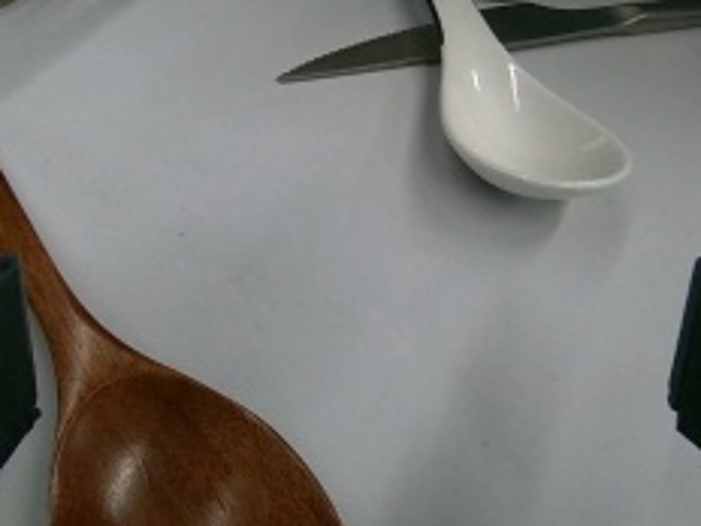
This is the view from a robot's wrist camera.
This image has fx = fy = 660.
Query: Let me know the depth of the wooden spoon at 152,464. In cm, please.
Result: 11.0 centimetres
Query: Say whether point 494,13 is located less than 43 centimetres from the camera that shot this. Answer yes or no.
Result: yes
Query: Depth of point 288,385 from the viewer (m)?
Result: 0.137 metres
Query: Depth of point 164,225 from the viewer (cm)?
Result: 15.4 centimetres
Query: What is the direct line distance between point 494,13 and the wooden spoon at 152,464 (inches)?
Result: 7.1 inches
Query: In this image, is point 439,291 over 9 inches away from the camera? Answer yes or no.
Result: no
